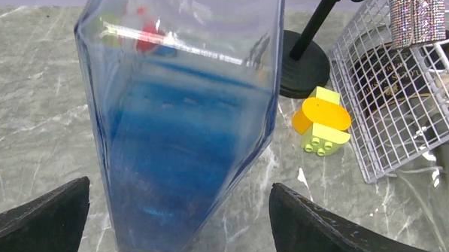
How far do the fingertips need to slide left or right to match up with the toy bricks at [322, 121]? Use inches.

Around 6.3 in to the right.

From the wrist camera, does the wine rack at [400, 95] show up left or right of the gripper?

It's right for the wine rack at [400, 95].

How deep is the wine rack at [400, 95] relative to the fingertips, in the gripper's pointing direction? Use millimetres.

I'd say 190 mm.

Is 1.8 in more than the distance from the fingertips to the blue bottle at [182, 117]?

No.

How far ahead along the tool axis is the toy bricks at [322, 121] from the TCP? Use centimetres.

I'd say 19.2 cm.

